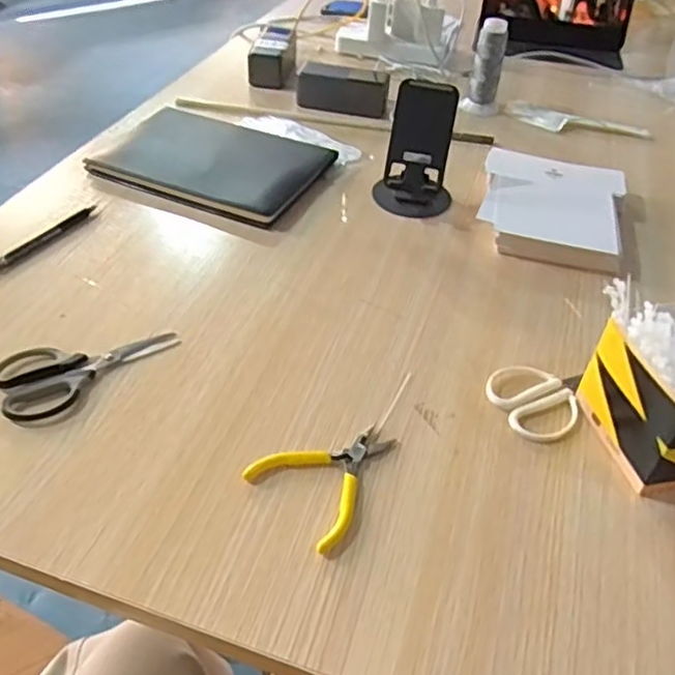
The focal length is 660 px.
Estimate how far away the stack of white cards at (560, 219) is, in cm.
77.1
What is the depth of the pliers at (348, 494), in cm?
50.0
